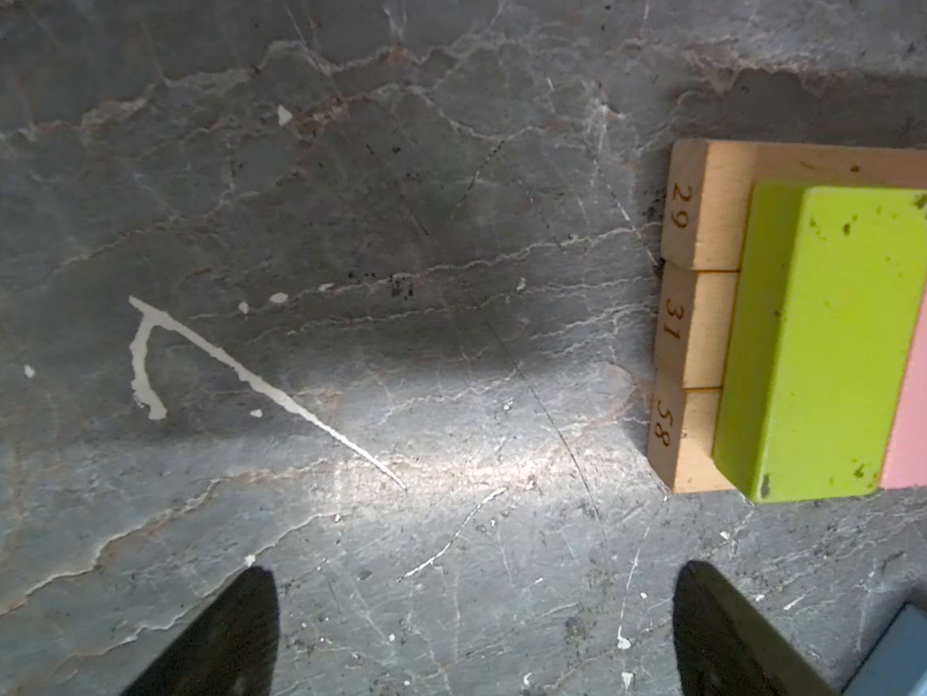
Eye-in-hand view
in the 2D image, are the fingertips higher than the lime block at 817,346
no
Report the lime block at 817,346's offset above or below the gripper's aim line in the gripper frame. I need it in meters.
0.033 m up
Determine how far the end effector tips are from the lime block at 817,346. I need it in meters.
about 0.078 m
